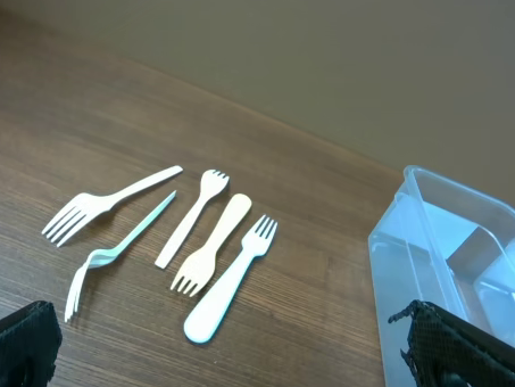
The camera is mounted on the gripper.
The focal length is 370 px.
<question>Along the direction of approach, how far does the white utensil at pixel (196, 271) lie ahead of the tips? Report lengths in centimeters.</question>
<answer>The along-axis distance from the fingertips to the white utensil at pixel (196, 271) works out to 17.7 centimeters.</answer>
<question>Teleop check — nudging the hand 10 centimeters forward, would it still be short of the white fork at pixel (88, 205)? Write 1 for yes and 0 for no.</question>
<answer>1</answer>
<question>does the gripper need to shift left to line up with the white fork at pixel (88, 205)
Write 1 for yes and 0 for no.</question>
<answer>1</answer>
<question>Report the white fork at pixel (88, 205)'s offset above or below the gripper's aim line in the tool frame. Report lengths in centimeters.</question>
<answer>For the arm to point straight at the white fork at pixel (88, 205), its up/down shift in the gripper frame is 7.9 centimeters down.</answer>
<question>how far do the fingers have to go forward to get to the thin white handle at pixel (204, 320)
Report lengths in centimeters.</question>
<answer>In the pointing direction, the distance still to close between the jaws and the thin white handle at pixel (204, 320) is 13.4 centimeters.</answer>
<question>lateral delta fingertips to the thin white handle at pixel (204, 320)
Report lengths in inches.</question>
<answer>To line the gripper up with the thin white handle at pixel (204, 320), it needs to move 0.9 inches to the left.</answer>
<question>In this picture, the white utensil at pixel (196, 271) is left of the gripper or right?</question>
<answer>To line up with the white utensil at pixel (196, 271), the gripper must shift left.</answer>
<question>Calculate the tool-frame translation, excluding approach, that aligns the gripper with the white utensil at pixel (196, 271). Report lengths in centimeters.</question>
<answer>Aligning the claw with the white utensil at pixel (196, 271) in the gripper's own frame takes 3.3 centimeters to the left and 12.6 centimeters down.</answer>
